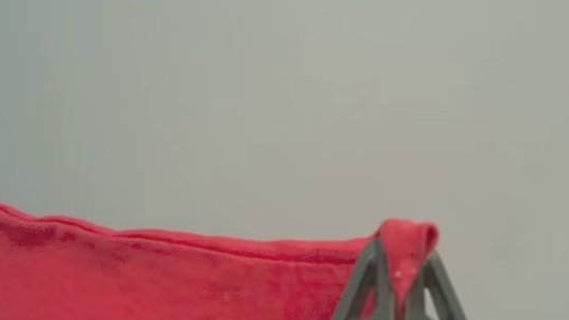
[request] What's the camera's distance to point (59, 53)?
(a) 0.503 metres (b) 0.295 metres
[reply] a
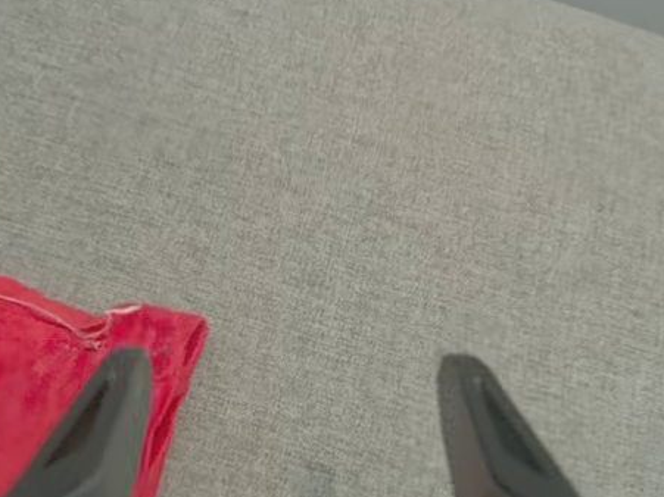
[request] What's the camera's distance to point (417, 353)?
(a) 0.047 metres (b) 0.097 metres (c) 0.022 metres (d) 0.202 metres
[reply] d
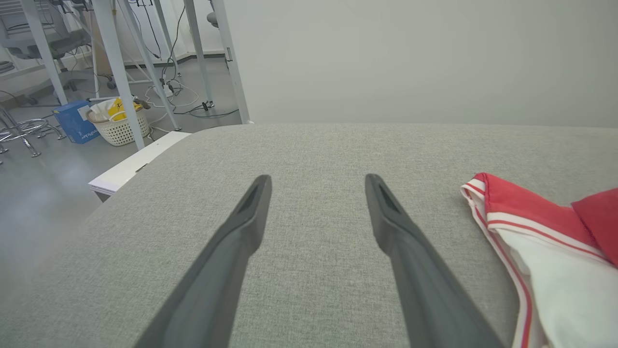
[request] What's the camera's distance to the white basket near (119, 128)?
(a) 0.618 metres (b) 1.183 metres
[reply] b
